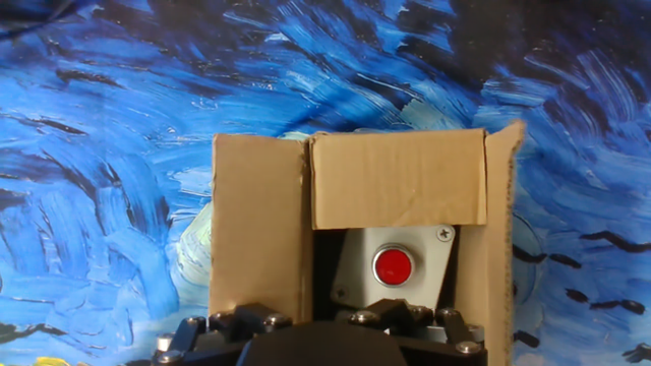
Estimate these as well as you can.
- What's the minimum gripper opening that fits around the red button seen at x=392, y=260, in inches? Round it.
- ~1 in
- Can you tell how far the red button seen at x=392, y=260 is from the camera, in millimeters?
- ~314 mm
